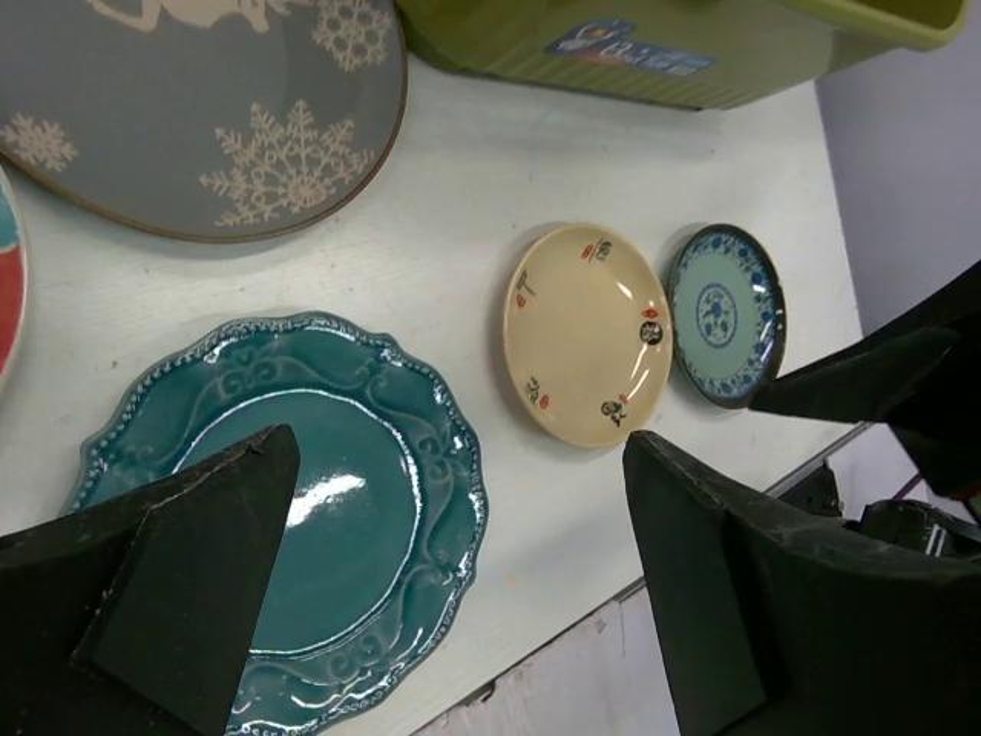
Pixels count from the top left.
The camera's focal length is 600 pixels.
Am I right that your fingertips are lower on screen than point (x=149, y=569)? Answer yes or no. no
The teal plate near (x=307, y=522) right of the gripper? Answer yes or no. no
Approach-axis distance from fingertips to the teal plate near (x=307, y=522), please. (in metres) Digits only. 0.055
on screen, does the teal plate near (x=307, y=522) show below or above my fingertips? below
